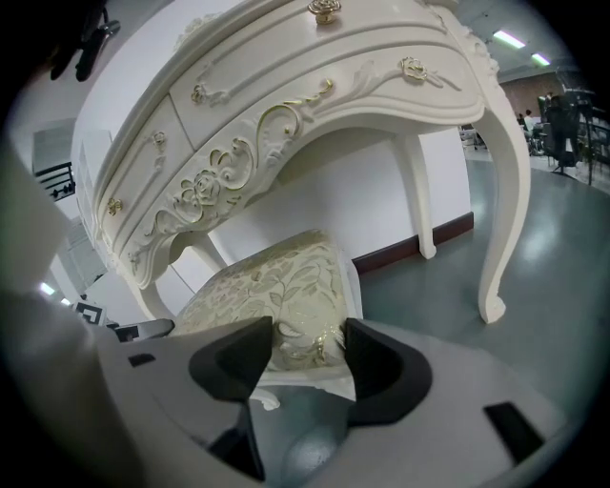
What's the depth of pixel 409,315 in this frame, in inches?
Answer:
About 16.0 inches
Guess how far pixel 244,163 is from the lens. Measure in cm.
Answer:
About 12.8 centimetres
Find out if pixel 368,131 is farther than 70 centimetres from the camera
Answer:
No
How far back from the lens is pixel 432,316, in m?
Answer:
About 0.357 metres
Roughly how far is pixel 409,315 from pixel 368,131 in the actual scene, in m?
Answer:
About 0.629 metres
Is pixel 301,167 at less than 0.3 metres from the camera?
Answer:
No
